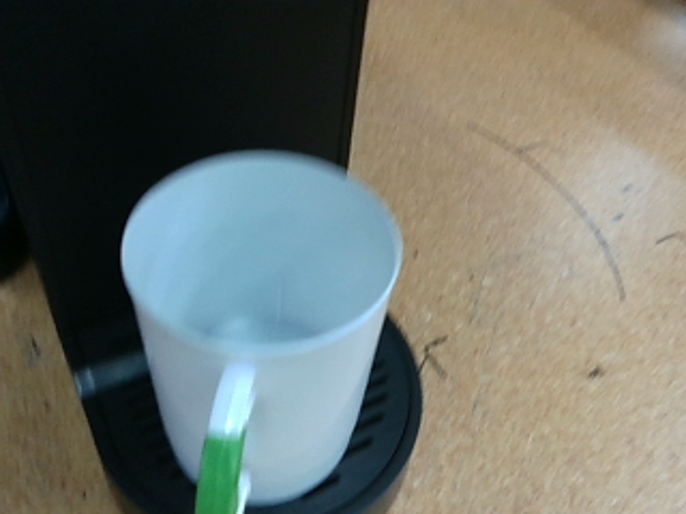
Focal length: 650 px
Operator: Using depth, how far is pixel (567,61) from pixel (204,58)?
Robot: approx. 38.1 centimetres
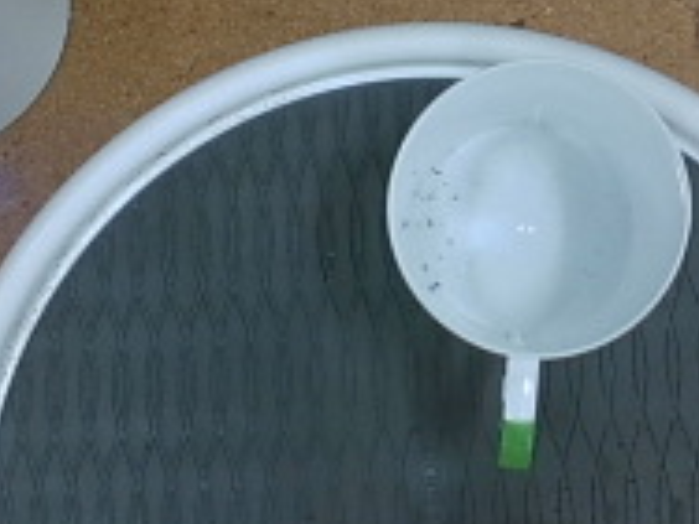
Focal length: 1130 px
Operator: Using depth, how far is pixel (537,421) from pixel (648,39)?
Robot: approx. 25.2 centimetres
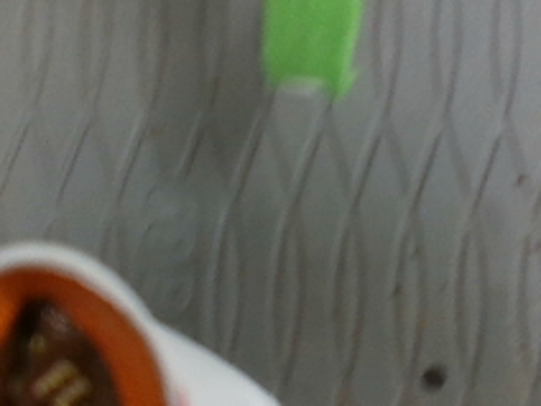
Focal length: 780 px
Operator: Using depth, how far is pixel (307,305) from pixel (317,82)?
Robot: approx. 6.1 centimetres
